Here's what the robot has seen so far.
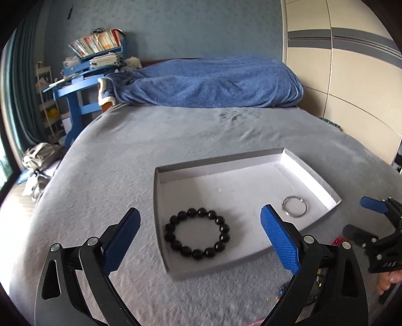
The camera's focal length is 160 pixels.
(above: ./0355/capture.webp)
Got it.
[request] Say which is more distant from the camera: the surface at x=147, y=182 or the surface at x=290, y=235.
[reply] surface at x=147, y=182
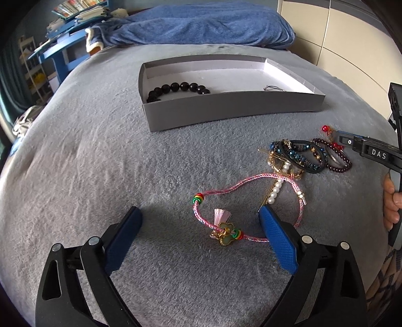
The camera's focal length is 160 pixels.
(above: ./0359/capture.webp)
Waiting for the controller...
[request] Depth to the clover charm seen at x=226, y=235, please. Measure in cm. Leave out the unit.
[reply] 9.0
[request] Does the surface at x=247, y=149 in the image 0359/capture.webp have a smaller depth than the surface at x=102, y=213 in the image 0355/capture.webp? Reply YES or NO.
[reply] YES
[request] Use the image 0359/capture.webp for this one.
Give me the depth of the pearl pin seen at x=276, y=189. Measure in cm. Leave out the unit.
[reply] 11.7
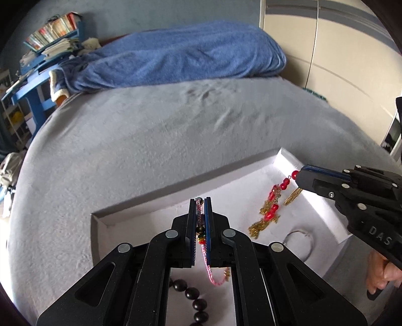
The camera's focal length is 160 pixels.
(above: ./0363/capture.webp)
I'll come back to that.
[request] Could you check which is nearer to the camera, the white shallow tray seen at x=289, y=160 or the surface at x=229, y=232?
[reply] surface at x=229, y=232
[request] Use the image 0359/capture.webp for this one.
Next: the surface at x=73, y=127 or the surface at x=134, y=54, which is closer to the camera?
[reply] surface at x=73, y=127
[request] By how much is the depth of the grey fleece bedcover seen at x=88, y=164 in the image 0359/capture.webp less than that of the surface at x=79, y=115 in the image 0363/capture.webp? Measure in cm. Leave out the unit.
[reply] 28.7
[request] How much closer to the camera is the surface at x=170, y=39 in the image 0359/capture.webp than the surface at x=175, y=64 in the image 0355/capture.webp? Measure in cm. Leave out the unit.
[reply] 31.3
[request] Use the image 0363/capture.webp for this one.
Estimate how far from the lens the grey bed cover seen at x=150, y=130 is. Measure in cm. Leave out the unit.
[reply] 32.9
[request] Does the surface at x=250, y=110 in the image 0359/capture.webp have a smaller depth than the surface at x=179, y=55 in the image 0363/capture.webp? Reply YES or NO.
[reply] YES
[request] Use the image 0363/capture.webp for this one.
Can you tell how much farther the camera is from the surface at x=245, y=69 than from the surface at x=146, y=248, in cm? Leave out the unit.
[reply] 62.3
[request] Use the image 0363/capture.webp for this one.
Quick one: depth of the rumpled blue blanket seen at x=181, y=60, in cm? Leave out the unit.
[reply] 64.3
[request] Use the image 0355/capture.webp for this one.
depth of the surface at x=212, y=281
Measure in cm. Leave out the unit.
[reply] 14.1
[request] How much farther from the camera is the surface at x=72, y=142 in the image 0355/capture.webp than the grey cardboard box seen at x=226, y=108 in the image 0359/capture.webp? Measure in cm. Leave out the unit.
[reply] 109.1
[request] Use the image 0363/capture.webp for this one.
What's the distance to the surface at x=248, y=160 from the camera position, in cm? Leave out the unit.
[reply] 21.3
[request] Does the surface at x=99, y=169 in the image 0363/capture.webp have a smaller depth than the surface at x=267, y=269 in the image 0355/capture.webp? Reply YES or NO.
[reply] NO
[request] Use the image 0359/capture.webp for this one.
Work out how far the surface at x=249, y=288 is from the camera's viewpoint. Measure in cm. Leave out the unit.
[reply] 7.1
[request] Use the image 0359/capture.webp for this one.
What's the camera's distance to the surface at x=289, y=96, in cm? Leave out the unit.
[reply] 16.7
